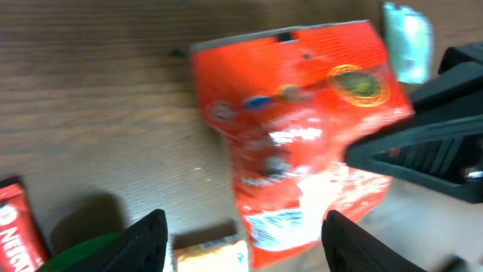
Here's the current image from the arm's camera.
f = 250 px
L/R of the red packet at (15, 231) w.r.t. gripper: left
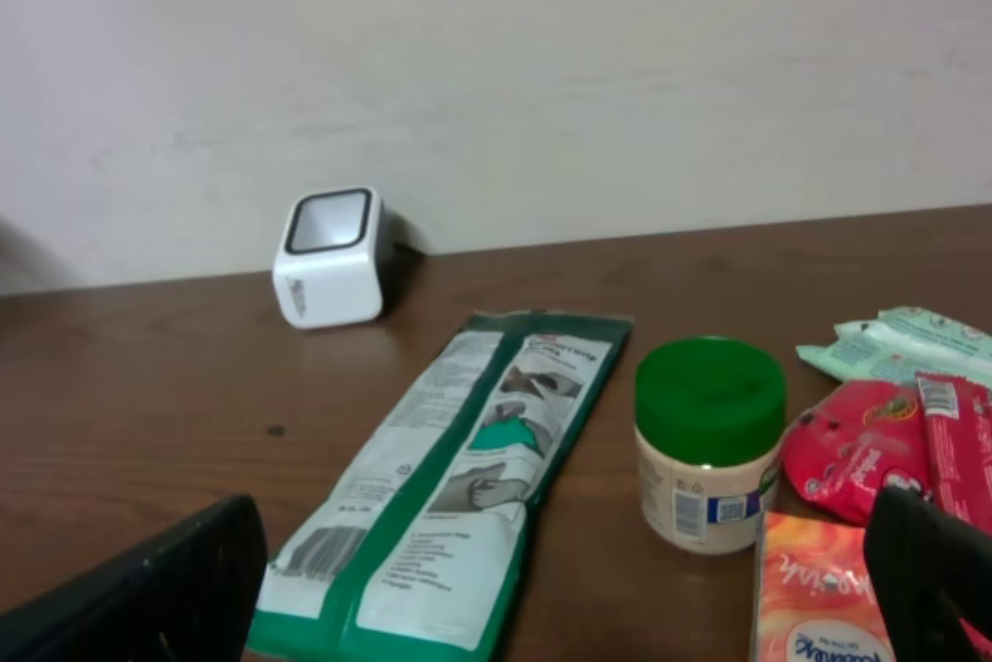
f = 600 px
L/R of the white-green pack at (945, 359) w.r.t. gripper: right
